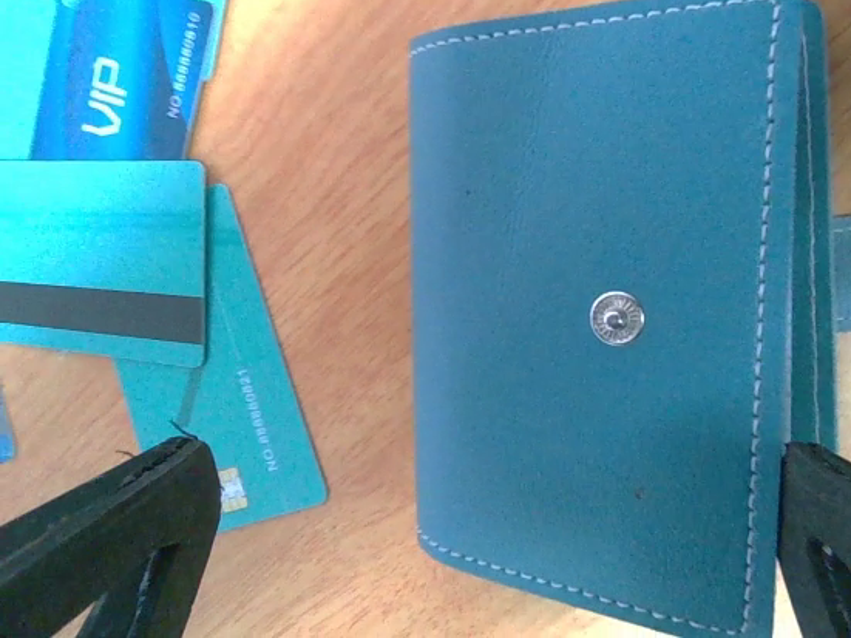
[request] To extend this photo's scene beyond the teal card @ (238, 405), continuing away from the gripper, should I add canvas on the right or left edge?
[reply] left
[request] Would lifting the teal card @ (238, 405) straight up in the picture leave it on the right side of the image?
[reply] no
